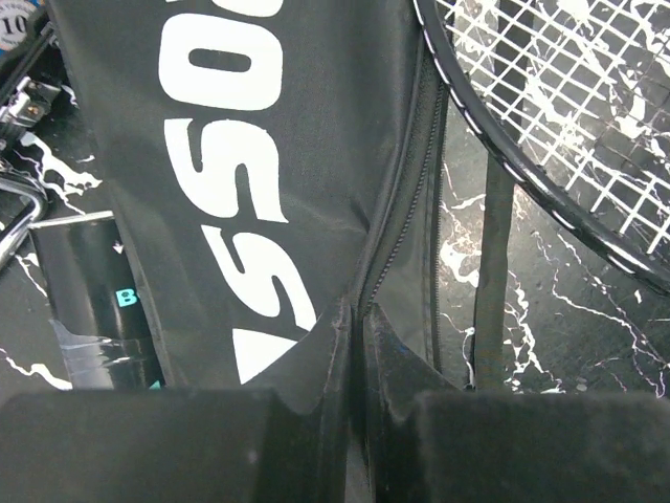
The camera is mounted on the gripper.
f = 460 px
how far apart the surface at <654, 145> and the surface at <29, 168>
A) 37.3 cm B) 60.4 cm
A)
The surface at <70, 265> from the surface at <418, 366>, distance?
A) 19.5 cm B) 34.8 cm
A)
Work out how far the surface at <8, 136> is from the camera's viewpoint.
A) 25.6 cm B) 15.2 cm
A)
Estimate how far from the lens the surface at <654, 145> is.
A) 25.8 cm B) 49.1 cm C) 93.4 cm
A)
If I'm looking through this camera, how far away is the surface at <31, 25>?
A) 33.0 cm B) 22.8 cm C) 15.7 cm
B)
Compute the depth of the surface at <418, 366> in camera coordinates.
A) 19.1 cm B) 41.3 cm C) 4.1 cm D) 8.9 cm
D)
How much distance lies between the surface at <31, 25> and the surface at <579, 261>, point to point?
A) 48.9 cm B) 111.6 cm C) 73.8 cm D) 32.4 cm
D)
